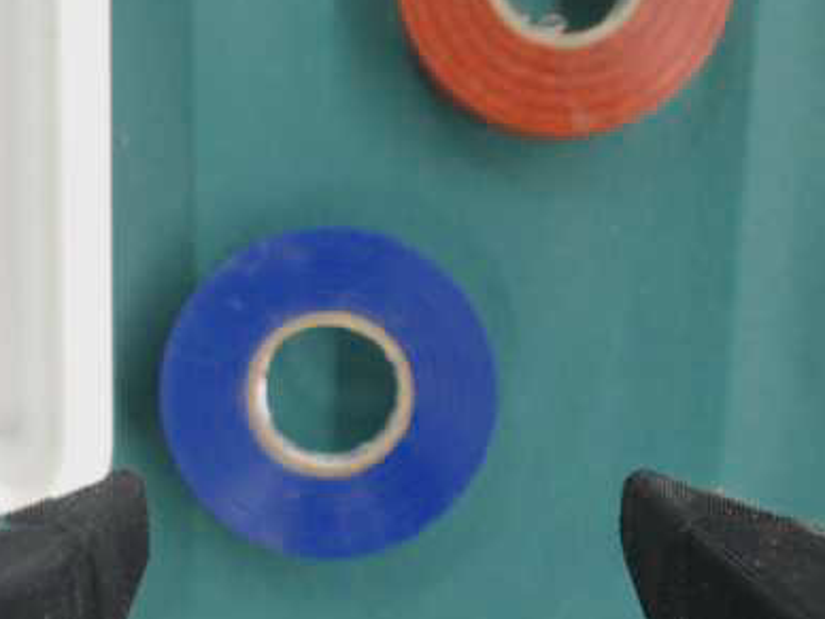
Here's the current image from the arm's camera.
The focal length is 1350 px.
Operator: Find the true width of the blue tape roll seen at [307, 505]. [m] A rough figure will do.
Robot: approx. 0.07 metres
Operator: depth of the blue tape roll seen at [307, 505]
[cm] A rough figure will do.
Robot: approx. 30 centimetres
